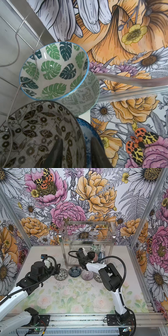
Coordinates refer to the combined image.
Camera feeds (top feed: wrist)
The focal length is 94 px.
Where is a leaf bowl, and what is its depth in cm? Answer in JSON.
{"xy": [53, 69], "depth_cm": 21.3}
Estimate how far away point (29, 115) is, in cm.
13.7
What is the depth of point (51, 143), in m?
0.08
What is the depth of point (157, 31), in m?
0.27
